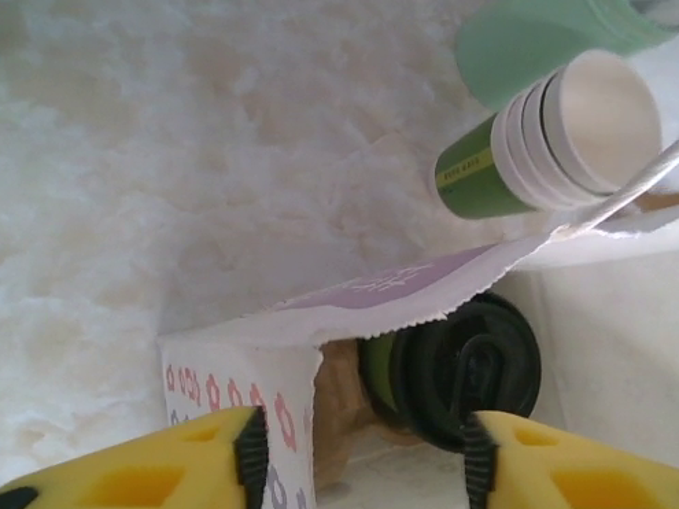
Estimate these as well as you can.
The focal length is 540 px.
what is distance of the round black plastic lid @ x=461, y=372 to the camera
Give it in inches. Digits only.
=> 10.8
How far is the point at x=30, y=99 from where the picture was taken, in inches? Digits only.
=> 13.0
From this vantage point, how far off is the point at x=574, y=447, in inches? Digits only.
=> 3.0
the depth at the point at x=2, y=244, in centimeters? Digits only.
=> 31.5
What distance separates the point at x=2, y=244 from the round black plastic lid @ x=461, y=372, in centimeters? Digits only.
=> 26.6
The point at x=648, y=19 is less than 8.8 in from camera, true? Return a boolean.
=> false
